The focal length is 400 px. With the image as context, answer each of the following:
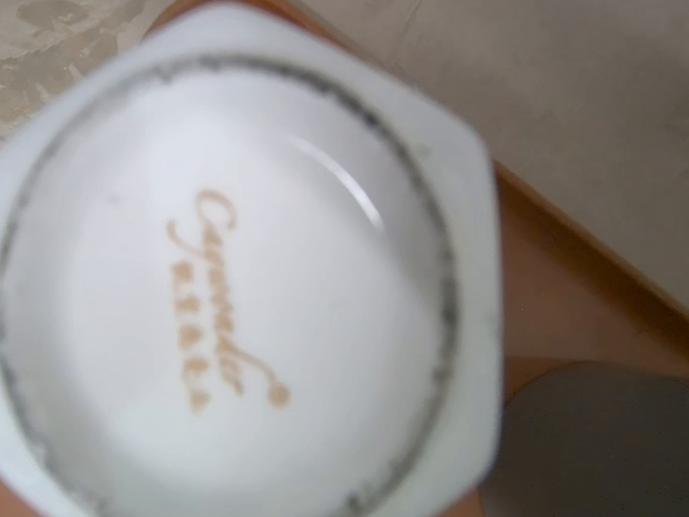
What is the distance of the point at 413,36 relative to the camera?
168mm

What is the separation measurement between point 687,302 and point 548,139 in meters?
0.073

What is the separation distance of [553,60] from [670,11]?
0.043 meters

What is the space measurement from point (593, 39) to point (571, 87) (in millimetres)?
18

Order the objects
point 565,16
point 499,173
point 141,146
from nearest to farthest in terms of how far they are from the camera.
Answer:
1. point 141,146
2. point 499,173
3. point 565,16

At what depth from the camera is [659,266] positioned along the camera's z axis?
0.173 m

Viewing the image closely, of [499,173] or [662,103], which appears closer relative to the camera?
[499,173]

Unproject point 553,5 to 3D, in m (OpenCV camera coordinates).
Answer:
(0.073, -0.086, 0.177)

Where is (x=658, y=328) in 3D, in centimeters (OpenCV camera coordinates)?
(10.4, 2.4, 16.6)

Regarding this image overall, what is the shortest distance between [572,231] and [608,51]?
68mm

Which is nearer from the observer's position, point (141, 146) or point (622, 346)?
point (141, 146)

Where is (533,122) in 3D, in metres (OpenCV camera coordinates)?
(0.066, -0.046, 0.172)

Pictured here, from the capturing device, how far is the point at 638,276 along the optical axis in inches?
6.15

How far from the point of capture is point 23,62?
145 millimetres

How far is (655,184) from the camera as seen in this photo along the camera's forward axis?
176 millimetres

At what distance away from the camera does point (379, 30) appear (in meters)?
0.167

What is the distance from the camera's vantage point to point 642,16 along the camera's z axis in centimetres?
18.1

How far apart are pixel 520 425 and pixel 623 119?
0.111 metres

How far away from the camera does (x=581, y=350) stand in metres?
0.164

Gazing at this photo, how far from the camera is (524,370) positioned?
160mm

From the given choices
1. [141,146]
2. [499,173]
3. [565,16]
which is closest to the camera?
[141,146]

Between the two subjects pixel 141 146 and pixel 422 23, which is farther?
pixel 422 23

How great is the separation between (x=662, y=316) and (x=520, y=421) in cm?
6.0
